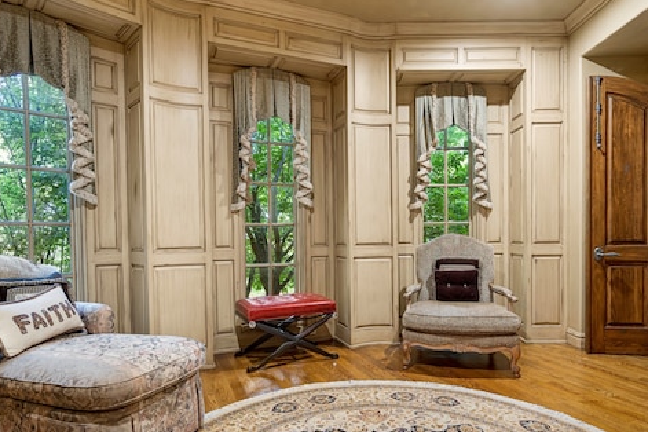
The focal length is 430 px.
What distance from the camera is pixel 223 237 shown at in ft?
13.2

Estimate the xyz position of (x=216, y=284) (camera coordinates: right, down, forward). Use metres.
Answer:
(-0.98, 0.63, 3.96)

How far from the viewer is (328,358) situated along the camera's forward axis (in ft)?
12.1

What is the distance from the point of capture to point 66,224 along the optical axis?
332 cm

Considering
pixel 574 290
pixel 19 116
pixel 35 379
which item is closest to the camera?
pixel 35 379

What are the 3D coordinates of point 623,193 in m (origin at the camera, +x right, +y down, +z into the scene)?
(2.61, -0.19, 3.68)

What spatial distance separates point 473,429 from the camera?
88.6 inches

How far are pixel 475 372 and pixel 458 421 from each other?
3.17 ft

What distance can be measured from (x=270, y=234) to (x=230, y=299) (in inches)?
28.4

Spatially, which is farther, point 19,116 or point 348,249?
point 348,249

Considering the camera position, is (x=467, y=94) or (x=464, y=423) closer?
(x=464, y=423)

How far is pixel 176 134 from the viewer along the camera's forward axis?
3455mm

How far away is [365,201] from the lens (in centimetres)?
413

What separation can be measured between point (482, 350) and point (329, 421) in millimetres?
1392

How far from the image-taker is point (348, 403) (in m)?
2.65

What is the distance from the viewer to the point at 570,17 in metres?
3.98

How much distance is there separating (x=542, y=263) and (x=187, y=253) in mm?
3247

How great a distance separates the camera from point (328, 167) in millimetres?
4461

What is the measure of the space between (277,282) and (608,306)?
3.01 metres

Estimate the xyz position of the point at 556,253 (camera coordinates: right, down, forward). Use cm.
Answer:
(223, 37, 406)

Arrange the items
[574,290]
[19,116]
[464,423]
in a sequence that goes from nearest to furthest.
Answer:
[464,423] → [19,116] → [574,290]

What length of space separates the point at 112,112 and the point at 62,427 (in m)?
2.48

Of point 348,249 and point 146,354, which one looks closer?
point 146,354
